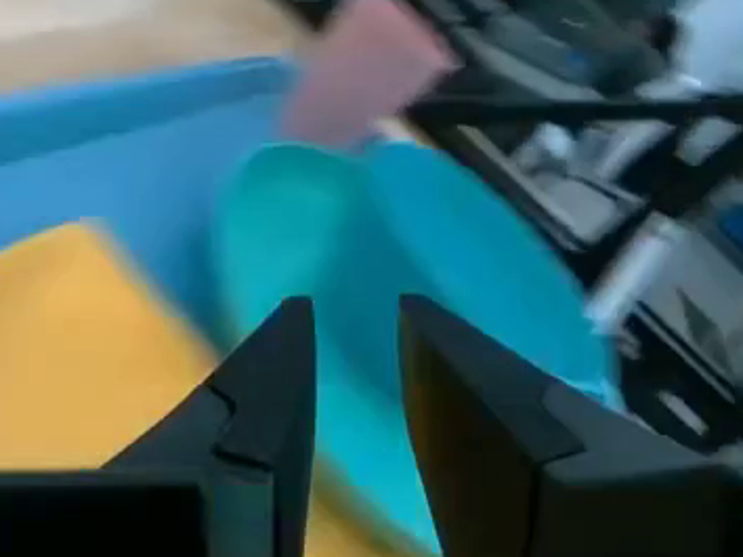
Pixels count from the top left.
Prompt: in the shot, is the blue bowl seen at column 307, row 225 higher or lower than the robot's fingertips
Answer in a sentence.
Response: The blue bowl seen at column 307, row 225 is higher in the shot.

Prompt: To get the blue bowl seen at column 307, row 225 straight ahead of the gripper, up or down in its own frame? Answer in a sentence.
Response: Move the gripper down.

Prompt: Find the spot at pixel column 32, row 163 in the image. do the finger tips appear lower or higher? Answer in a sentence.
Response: The finger tips are lower in the image.

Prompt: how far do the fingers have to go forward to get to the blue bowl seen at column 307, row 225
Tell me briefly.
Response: 23.6 cm in the pointing direction.

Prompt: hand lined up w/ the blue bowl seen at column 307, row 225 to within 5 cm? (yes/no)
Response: No

